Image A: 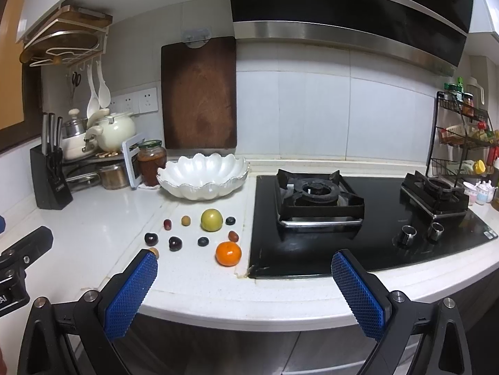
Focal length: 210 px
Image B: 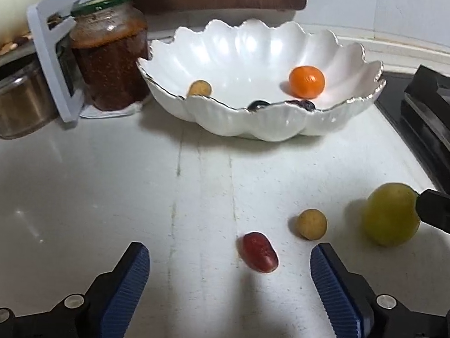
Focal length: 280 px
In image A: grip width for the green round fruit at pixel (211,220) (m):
0.048
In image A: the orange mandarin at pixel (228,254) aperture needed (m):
0.045
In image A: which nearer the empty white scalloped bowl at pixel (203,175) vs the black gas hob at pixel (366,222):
black gas hob
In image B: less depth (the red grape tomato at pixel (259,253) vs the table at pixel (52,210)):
red grape tomato
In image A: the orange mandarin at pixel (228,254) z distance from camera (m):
0.346
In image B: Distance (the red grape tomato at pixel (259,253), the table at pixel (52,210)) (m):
0.195
